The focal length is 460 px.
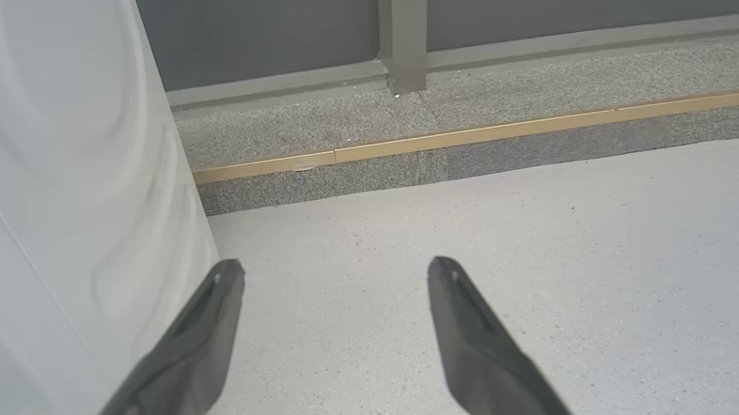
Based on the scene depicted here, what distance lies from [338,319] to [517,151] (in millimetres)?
593

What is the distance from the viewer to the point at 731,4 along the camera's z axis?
1440mm

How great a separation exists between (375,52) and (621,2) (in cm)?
70.5

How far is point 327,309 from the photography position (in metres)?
0.790

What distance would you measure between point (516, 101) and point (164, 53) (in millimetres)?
873

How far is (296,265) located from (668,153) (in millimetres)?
918

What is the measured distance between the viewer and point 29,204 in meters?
0.315

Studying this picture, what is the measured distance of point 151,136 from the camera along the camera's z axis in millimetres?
606

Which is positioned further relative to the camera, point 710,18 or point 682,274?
point 710,18

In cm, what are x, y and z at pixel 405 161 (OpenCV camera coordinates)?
(7.8, -10.1, 105.2)

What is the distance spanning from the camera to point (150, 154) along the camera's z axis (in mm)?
586

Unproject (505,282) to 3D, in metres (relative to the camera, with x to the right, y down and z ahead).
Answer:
(0.240, 0.134, 0.832)

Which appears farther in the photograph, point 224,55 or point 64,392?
point 224,55

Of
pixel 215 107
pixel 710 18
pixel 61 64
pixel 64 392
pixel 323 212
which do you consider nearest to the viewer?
pixel 64 392

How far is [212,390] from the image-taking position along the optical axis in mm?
86

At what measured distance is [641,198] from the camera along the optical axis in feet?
3.311

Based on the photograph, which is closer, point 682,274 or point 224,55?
point 682,274

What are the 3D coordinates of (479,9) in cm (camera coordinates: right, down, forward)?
(29.0, -52.4, 128.7)

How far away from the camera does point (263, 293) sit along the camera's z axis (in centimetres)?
82.3

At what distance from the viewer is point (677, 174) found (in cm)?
107.7

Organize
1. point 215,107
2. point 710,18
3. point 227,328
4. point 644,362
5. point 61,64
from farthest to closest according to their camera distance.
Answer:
1. point 710,18
2. point 215,107
3. point 644,362
4. point 61,64
5. point 227,328

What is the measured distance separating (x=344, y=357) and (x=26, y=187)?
0.510m

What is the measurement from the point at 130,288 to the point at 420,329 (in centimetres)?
45.9
